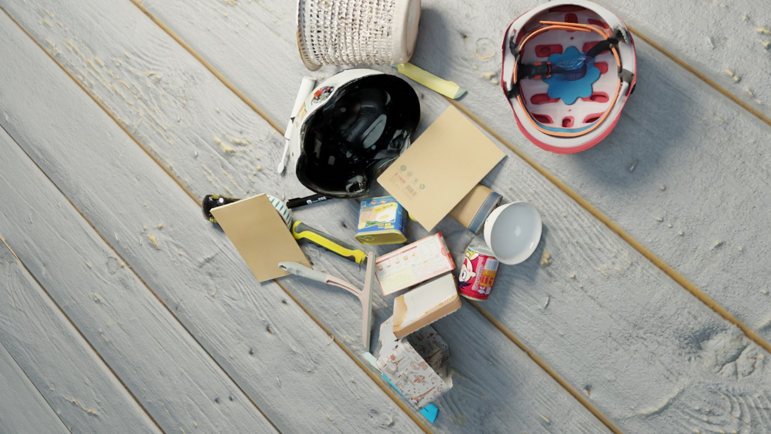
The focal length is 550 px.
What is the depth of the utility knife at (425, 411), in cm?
116.6
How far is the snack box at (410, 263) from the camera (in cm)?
109.4
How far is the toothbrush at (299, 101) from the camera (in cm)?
121.3
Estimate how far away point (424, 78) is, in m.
1.08
